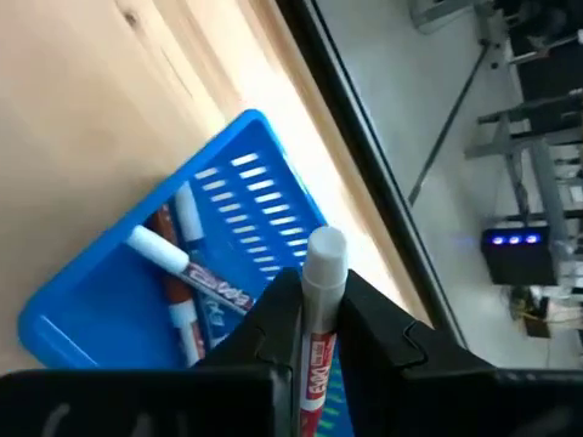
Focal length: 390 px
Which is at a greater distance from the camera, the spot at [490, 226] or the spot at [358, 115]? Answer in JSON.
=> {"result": "spot at [490, 226]"}
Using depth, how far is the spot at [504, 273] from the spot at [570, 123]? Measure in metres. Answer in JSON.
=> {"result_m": 1.31}
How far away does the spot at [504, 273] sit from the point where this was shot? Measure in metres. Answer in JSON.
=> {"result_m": 3.31}
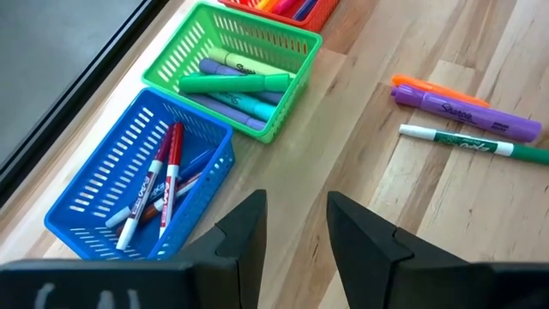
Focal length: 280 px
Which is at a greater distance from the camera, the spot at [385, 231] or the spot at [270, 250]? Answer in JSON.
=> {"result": "spot at [270, 250]"}
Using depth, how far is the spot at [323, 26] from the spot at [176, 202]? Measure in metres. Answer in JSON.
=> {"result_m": 0.26}
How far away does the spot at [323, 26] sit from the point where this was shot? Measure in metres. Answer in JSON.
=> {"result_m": 0.33}
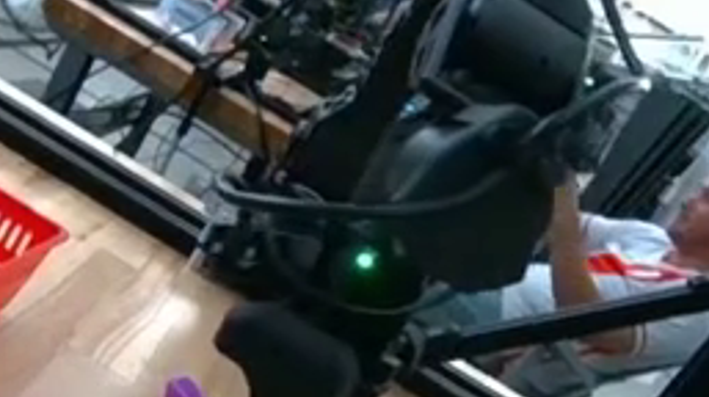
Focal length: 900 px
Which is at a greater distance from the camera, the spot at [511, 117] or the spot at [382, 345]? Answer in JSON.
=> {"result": "spot at [382, 345]"}
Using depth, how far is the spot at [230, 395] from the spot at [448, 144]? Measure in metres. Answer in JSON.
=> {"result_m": 0.26}
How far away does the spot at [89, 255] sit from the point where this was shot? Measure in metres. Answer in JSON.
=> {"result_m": 0.63}
